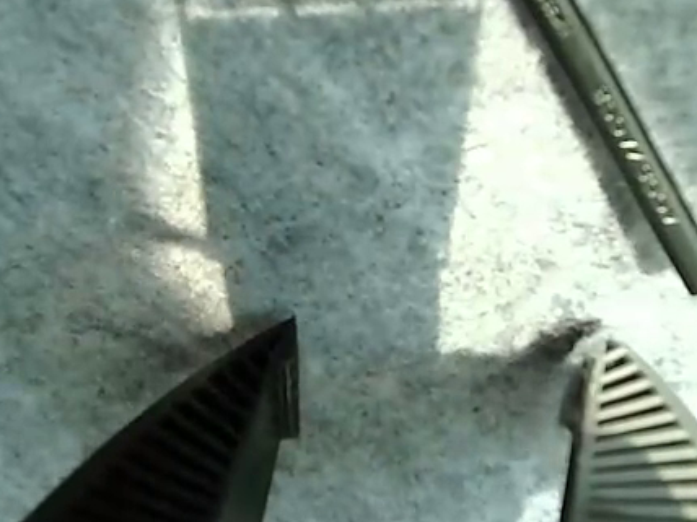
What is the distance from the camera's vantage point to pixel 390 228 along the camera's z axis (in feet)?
0.36

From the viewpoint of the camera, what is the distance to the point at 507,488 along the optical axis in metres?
0.15

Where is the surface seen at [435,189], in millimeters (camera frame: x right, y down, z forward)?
(13, -10, 106)

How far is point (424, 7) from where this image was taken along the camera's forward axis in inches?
3.51

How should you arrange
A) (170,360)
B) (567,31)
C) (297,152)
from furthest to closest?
(170,360), (297,152), (567,31)

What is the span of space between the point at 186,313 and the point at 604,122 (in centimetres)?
7.6

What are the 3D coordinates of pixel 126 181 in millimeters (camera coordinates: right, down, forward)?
(-34, -12, 112)

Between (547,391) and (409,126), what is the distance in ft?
0.18

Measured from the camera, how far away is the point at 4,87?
10.4cm

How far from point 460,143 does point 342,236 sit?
0.94 inches

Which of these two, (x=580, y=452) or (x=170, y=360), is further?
(x=170, y=360)

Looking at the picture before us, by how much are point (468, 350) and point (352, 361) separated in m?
0.02

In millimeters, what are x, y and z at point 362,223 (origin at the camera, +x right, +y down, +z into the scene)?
(2, -6, 111)

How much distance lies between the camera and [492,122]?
0.10 m

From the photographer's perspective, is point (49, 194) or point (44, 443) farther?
point (44, 443)

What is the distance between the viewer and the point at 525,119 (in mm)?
97

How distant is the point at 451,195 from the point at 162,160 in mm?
43

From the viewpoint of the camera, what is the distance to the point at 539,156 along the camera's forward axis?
3.94 inches

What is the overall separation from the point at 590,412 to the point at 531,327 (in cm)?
2.1

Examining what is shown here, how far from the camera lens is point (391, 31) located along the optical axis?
0.09 meters

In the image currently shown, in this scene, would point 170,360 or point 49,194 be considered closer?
point 49,194

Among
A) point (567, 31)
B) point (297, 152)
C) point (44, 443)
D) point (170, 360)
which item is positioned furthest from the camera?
point (44, 443)

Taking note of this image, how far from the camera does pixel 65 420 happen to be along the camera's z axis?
15.2 cm
